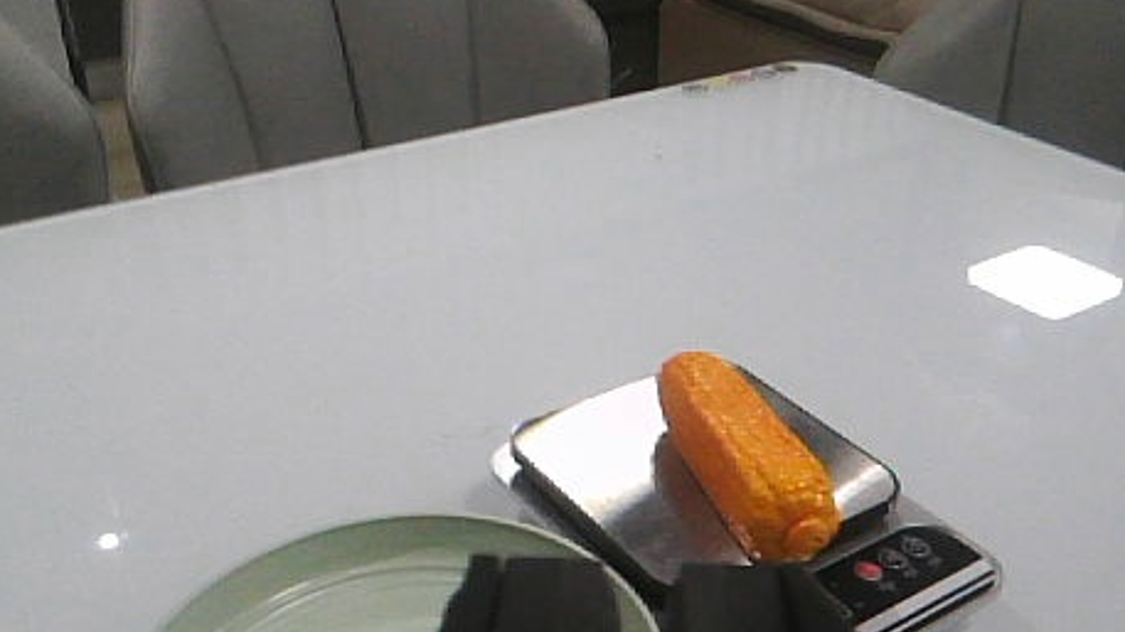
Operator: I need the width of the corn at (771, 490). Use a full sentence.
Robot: The true width of the corn at (771, 490) is 44 mm.
